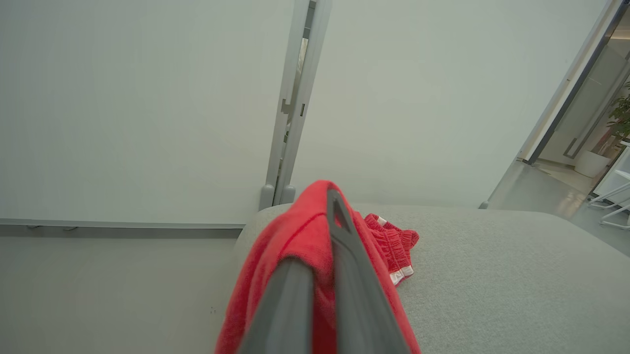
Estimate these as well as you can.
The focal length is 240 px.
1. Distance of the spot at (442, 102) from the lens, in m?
Somewhere near 0.792 meters.
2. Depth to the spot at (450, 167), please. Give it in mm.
Roughly 951 millimeters.
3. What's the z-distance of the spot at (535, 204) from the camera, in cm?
209.8 centimeters or so.
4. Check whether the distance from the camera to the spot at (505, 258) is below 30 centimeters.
nope
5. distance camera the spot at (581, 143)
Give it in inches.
135.8 inches or so.
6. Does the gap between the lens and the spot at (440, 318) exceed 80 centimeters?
nope
